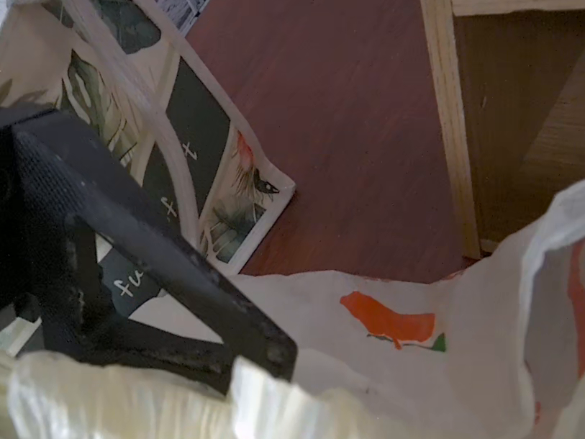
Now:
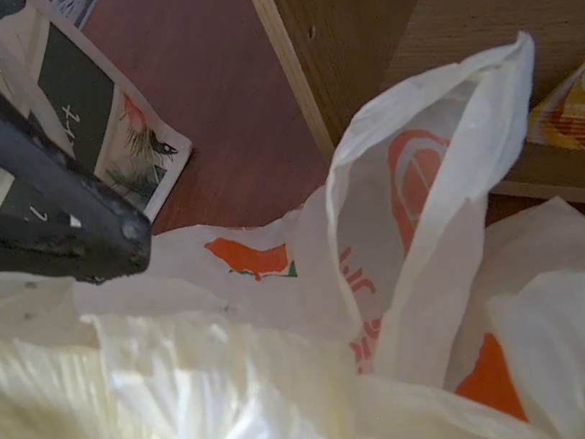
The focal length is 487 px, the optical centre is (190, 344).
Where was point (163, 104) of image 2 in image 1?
[268, 141]
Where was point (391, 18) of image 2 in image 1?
[548, 86]
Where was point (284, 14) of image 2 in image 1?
[465, 86]
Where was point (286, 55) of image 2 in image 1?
[451, 126]
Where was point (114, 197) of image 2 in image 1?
moved
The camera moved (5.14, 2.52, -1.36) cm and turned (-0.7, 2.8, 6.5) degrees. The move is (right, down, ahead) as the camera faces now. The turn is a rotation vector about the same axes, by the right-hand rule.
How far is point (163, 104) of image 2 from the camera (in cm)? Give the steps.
Match in image 1: (268, 141)
Lens distortion: small, but non-square pixels can throw off triangulation
Depth by eye ≈ 47.4 cm
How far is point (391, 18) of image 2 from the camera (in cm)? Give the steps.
Match in image 1: (548, 86)
Lens distortion: small, but non-square pixels can throw off triangulation
Depth by eye ≈ 30.4 cm
